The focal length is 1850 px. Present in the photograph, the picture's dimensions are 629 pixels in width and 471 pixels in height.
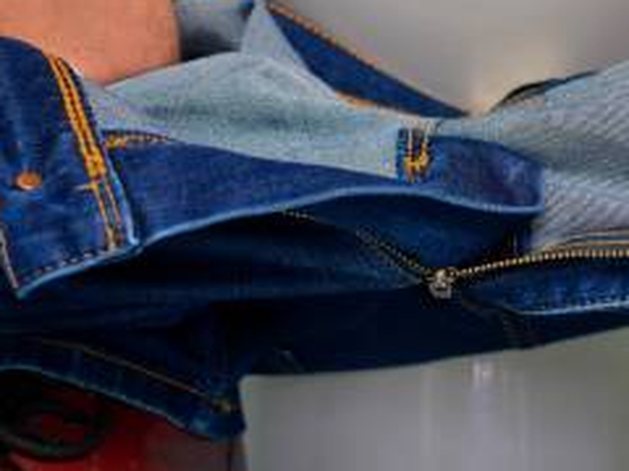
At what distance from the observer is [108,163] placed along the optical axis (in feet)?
2.21

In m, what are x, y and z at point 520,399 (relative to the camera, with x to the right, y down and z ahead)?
(0.10, 0.08, 0.92)

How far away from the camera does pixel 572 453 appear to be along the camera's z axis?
923 millimetres

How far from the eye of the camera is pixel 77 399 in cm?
76

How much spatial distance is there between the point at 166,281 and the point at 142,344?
0.14 feet

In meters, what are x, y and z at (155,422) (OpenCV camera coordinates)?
(-0.07, 0.08, 0.78)

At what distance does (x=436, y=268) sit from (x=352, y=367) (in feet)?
0.61

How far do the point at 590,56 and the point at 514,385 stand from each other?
17cm

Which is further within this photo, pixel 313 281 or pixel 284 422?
pixel 284 422

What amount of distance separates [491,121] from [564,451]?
22 centimetres

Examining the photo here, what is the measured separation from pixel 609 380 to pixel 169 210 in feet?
1.13

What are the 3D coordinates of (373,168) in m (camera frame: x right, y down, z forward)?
(0.02, -0.03, 0.73)

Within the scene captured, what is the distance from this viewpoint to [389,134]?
29.3 inches

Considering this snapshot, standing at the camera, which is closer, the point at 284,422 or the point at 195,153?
the point at 195,153

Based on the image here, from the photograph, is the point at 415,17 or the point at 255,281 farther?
the point at 415,17

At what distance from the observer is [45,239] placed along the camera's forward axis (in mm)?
652

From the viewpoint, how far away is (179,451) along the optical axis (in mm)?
795

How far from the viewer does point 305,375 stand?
3.11ft

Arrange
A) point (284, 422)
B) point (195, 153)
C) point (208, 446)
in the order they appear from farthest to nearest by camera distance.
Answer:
point (284, 422) → point (208, 446) → point (195, 153)

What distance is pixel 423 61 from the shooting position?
0.92 meters

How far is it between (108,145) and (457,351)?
0.91ft

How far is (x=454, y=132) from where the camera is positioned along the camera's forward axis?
0.77 meters

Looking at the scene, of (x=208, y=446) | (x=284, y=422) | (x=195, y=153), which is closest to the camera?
(x=195, y=153)
